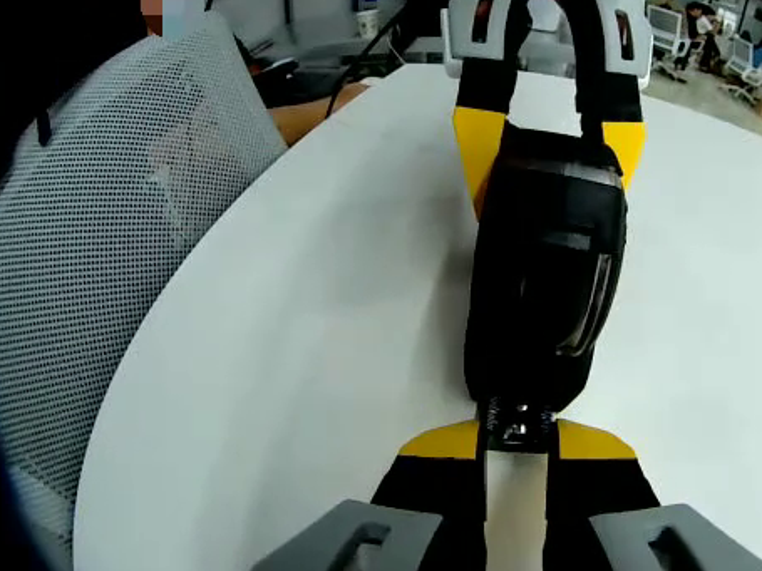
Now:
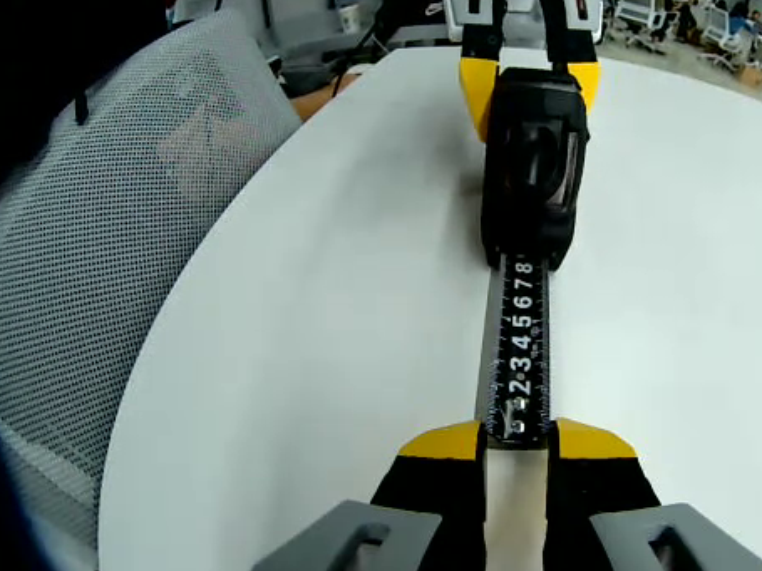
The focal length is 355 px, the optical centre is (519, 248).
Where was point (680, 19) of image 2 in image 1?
[704, 48]
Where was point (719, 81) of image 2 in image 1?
[739, 114]
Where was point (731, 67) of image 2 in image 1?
[751, 100]
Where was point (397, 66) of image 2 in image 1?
[402, 85]
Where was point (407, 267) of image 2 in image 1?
[377, 372]
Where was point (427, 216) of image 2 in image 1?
[408, 300]
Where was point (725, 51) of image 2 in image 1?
[747, 83]
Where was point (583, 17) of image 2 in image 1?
[627, 56]
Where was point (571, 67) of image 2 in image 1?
[607, 129]
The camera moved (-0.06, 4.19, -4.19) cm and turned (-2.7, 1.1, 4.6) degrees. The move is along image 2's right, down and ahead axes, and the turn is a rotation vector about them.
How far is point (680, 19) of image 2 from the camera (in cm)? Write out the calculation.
Same point in image 1: (704, 48)
Lens distortion: too large to triangulate
Depth ≈ 374.3 cm
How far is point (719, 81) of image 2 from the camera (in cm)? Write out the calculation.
Same point in image 1: (739, 114)
Lens distortion: too large to triangulate
Depth ≈ 300.0 cm
